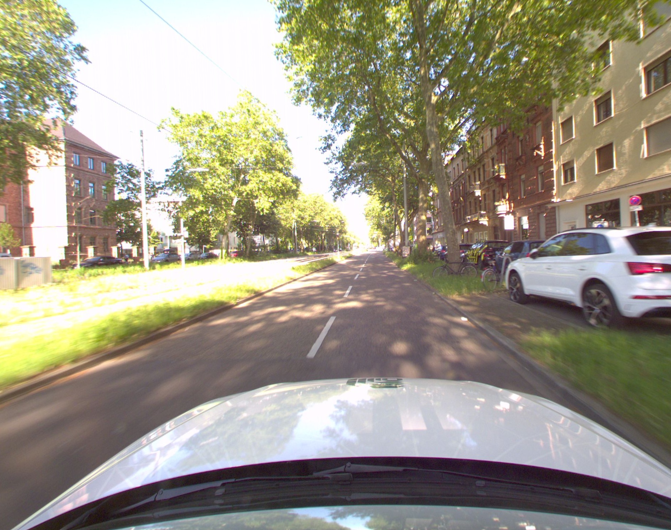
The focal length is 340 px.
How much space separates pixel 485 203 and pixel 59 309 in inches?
1583

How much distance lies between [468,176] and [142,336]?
47.4 meters

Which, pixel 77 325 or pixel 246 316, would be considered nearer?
pixel 77 325

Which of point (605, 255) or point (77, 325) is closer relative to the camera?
point (605, 255)

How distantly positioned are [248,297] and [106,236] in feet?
177

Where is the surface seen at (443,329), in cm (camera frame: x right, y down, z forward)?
(204, 117, 627)

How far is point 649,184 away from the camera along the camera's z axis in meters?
14.7

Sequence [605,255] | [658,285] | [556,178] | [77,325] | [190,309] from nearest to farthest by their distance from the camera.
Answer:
[658,285]
[605,255]
[77,325]
[190,309]
[556,178]

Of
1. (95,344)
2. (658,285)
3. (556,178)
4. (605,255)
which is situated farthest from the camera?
(556,178)

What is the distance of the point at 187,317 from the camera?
760cm

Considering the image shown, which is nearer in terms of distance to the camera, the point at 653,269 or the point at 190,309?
the point at 653,269

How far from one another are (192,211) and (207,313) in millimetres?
31936

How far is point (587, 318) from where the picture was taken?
17.1 ft

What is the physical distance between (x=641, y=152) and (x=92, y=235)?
61.2 meters

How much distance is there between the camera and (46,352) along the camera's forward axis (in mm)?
4817

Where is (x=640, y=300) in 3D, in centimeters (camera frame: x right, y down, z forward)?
(418, 49, 432)

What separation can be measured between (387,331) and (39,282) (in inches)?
542

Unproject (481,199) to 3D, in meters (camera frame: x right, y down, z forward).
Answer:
(18.01, -7.83, 39.93)

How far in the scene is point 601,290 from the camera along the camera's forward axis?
4884mm

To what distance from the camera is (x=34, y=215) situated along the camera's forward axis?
48122mm

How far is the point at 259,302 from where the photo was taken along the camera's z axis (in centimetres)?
1032

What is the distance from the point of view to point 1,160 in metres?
21.4

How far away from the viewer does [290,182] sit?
4547cm
